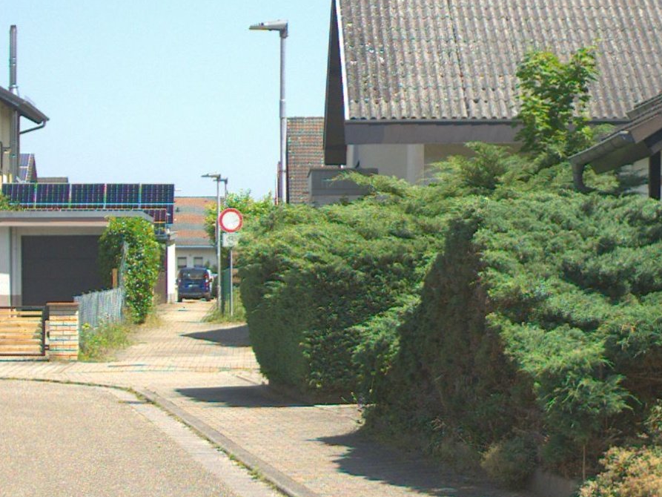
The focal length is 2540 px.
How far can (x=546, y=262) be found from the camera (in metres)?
17.6

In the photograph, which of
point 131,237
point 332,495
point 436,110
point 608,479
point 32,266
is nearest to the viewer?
point 608,479

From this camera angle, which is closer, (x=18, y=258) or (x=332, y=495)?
(x=332, y=495)

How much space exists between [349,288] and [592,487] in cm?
1110

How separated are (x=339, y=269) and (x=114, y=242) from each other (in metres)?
38.3

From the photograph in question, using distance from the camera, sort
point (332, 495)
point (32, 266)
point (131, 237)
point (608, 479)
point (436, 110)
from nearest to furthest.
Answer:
point (608, 479) < point (332, 495) < point (436, 110) < point (131, 237) < point (32, 266)

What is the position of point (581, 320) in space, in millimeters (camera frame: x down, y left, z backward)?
(479, -1669, -16930)

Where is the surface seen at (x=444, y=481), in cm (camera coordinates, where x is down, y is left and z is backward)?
(163, -80, -1788)

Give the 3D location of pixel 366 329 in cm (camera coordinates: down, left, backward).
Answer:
(85, -37, -2668)

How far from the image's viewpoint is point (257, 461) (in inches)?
799

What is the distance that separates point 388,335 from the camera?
71.5ft

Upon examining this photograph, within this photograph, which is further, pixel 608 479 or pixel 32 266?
pixel 32 266

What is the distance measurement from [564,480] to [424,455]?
3.79 metres

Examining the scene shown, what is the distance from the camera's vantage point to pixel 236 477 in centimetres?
1878

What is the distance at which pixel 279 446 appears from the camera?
21.6 metres

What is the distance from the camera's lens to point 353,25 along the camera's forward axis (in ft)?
170

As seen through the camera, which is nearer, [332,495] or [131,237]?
[332,495]

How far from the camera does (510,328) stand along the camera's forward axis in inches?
669

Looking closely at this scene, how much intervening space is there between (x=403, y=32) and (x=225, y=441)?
25557 mm

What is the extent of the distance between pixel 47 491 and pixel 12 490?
24cm

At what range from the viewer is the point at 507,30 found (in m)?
47.4

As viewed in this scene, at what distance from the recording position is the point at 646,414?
17190mm

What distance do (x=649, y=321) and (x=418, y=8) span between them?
31663mm
